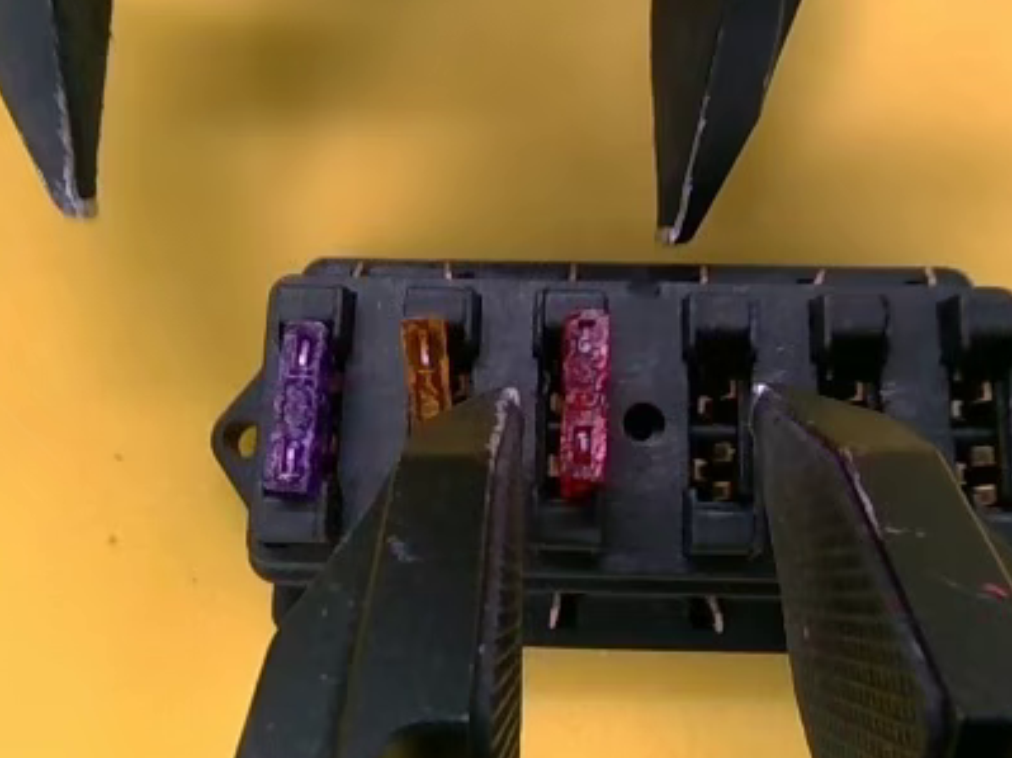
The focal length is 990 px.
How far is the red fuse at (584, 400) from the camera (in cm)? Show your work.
Actual span: about 2.2 cm
Edge pixels: (582, 498), (587, 311)
Span in pixels = sqrt((587 - 582)^2 + (498 - 311)^2) = 187 px
Distance from the camera = focal length * actual span / span in pixels = 990 * 2.2 / 187 = 11.6 cm
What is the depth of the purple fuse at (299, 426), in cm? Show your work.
Actual span: about 2.0 cm
Edge pixels: (291, 494), (312, 323)
Span in pixels = sqrt((312 - 291)^2 + (494 - 323)^2) = 172 px
Distance from the camera = focal length * actual span / span in pixels = 990 * 2.0 / 172 = 11.5 cm
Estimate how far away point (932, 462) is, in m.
0.077
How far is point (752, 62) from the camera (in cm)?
12.0
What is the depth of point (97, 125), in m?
0.118
